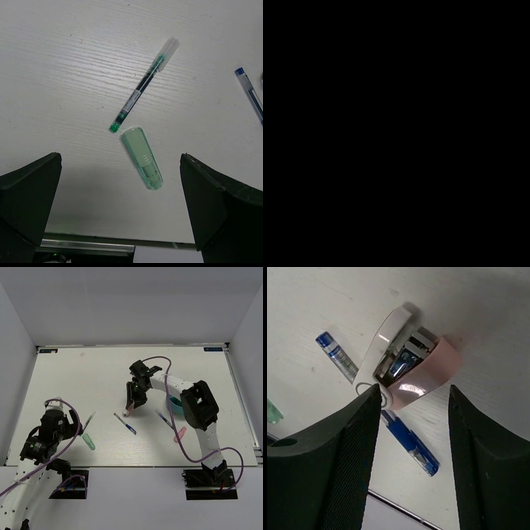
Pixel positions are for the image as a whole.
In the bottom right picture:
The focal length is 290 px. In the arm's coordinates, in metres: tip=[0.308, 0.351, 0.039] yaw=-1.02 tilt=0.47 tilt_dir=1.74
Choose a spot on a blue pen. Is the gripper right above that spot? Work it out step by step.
Blue pen: pixel (406, 439)
Going straight down, the gripper lands at: (414, 391)
Gap right in the image ≈ -0.020 m
Gap up in the image ≈ -0.085 m
Image right, in the arm's axes = (cos(yaw), sin(yaw)) = (cos(-1.02), sin(-1.02)) = (0.523, -0.852)
Image up, in the arm's axes = (-sin(yaw), cos(yaw)) = (0.852, 0.523)
Move = gap right × image right + gap up × image up = -0.020 × (0.523, -0.852) + (-0.085) × (0.852, 0.523) = (-0.083, -0.027) m
Goal = tip + move = (0.308, 0.351) + (-0.083, -0.027) = (0.225, 0.324) m
Length of the move = √((-0.083)² + (-0.027)²) = 0.087 m
Lined up (within 0.02 m)? 0.087 ≥ 0.02, so no
